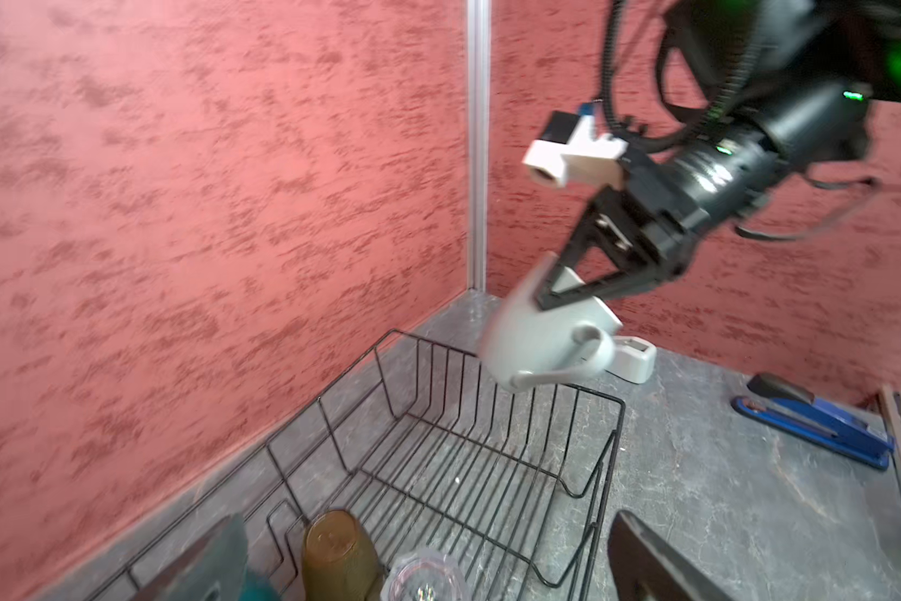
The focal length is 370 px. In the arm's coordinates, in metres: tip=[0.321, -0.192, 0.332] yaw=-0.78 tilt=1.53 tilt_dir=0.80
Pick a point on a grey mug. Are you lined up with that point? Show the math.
Grey mug: at (540, 344)
Where the gripper would land if lowered vertically: below the image
Offset right in the image ≈ 0.082 m
Offset up in the image ≈ 0.184 m
Image right, in the arm's axes = (cos(yaw), sin(yaw)) = (cos(-0.78), sin(-0.78)) = (0.711, -0.703)
Image up, in the arm's axes = (-sin(yaw), cos(yaw)) = (0.703, 0.711)
Move = offset right · image right + offset up · image up = 0.082 · (0.711, -0.703) + 0.184 · (0.703, 0.711) = (0.188, 0.073) m
New position = tip + move = (0.321, -0.192) + (0.188, 0.073) = (0.509, -0.119) m
Distance to move = √(0.188² + 0.073²) = 0.202 m
Lined up (within 0.02 m)? 0.202 ≥ 0.02, so no
